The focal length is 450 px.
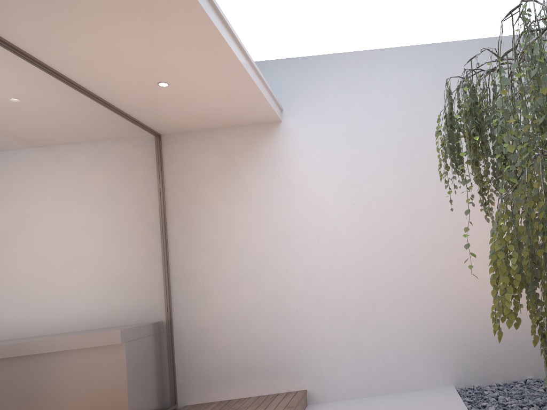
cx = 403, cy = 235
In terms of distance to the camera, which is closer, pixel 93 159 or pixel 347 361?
pixel 93 159

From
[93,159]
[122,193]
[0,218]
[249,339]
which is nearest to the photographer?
[0,218]

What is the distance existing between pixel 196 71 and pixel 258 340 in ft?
7.46

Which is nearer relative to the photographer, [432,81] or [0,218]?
[0,218]

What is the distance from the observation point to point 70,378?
2696 mm

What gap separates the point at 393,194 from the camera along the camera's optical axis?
13.6ft

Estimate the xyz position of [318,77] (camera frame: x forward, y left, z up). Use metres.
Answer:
(4.23, 0.80, 1.49)

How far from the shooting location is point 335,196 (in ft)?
13.6

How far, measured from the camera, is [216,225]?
4087mm

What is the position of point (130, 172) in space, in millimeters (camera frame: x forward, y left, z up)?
(3582, 2158, 500)

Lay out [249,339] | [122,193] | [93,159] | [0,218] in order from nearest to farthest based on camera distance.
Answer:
[0,218] < [93,159] < [122,193] < [249,339]

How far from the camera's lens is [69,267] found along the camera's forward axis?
2.78 metres

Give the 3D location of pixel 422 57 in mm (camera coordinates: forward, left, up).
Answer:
(4271, -180, 1693)

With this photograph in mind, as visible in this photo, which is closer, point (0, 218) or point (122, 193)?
point (0, 218)

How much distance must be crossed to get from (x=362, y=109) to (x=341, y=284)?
1646 millimetres

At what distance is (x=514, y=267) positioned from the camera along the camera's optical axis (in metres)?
1.25

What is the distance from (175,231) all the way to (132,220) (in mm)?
540

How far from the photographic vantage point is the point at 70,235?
2.82 metres

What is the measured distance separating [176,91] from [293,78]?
1.18 meters

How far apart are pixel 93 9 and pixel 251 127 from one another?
6.20 ft

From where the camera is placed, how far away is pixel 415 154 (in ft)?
13.8

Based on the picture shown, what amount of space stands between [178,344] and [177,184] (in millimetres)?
1445

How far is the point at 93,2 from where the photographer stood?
224 cm
